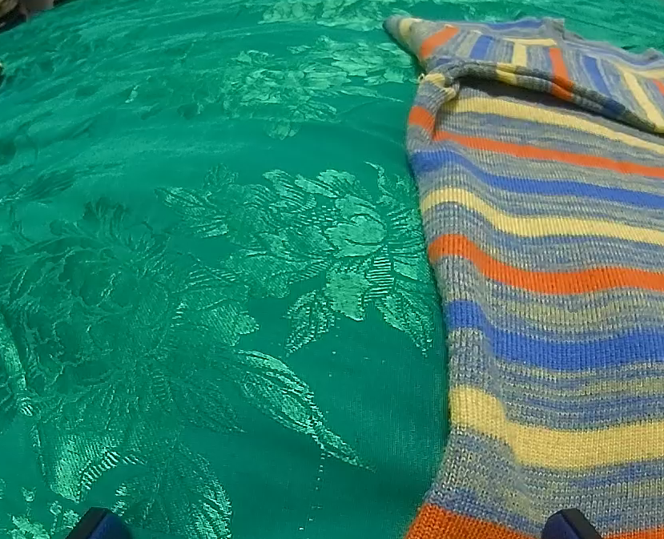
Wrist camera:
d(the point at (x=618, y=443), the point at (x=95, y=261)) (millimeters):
163
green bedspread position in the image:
(x=113, y=322)
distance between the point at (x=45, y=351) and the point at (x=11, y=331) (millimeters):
21
